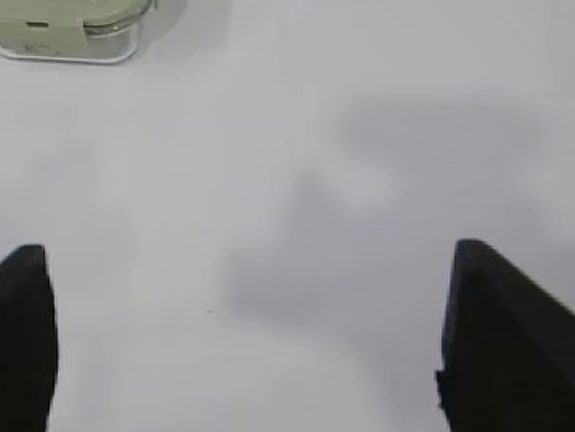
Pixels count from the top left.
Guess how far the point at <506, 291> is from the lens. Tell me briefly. 102 mm or so.
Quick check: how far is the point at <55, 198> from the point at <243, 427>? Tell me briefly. About 145 mm.
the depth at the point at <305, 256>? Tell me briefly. The camera is 379 mm from the point at <305, 256>.
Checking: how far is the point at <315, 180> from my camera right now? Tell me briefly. It's roughly 398 mm from the lens.
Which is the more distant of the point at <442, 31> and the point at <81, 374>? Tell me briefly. I'd go with the point at <442, 31>.
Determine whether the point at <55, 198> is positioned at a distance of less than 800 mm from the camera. yes
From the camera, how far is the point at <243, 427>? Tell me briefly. That's 342 mm.
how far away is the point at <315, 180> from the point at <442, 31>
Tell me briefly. Close to 123 mm.
